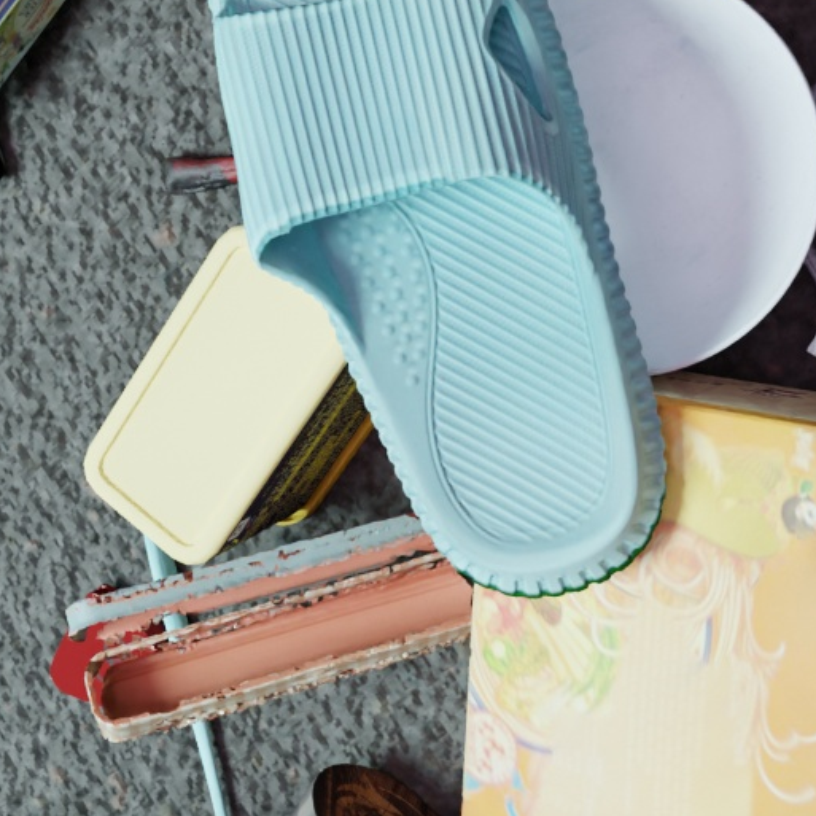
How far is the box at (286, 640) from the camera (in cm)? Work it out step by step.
Edges: (52, 681), (461, 576)
Physical size ≈ 17.1 cm
Size in the image = √((461 − 52)² + (681 − 576)²) = 422 px
Focal length ≈ 1460 px
Depth = focal length × physical size / size in the image = 1460 × 17.1 / 422 = 59.2 cm
